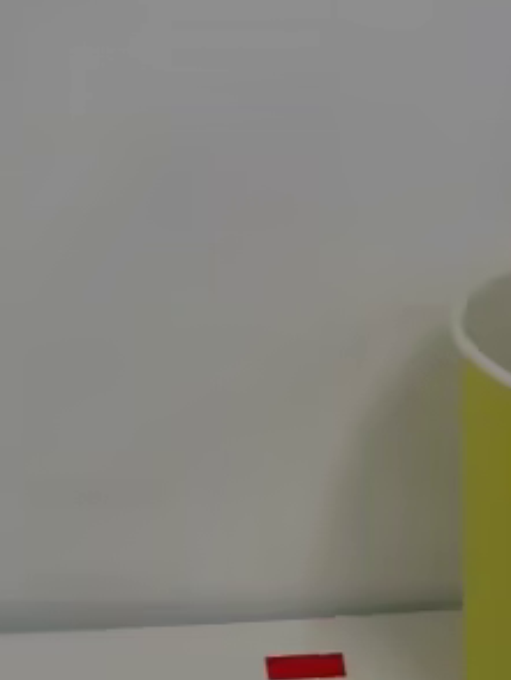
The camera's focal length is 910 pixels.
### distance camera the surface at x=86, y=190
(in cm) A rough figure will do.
About 46 cm

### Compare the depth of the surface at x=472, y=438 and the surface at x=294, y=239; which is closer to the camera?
The surface at x=472, y=438

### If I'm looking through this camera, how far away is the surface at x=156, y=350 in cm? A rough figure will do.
About 50 cm

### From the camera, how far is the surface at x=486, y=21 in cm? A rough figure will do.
About 44 cm

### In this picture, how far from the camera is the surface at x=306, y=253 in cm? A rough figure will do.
About 48 cm

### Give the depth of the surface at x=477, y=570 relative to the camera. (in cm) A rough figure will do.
About 43 cm

